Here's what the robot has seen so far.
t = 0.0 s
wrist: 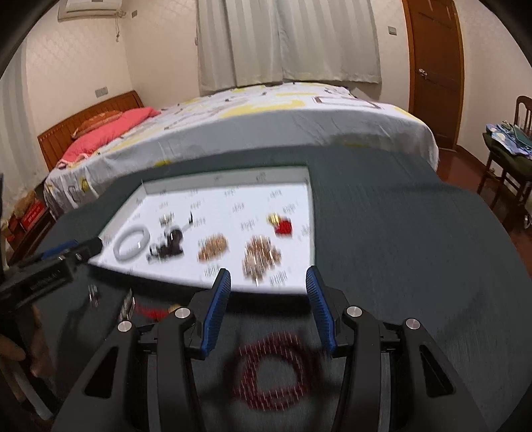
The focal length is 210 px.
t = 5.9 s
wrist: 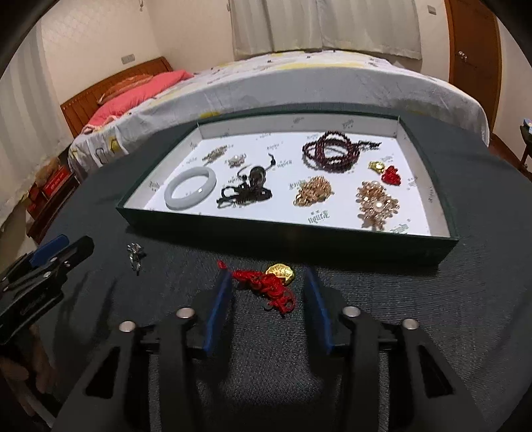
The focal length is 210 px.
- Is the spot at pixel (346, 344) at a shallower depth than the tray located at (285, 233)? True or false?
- true
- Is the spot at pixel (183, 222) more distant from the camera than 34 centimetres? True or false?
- false
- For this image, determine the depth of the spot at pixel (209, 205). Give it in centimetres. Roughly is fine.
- 21 centimetres
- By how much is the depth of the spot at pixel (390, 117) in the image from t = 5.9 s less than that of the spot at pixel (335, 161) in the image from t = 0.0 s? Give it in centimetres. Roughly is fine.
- 16 centimetres
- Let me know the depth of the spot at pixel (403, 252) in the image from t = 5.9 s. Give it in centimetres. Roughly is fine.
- 11 centimetres
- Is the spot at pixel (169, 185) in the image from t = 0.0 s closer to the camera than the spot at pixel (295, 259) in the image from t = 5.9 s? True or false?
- false
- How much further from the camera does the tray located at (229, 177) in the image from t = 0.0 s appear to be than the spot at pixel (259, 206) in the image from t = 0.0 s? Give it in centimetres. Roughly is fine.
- 4 centimetres
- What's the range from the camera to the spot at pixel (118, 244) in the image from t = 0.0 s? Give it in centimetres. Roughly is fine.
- 26 centimetres
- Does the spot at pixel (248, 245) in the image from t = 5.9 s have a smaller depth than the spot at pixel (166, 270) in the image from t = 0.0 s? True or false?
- true
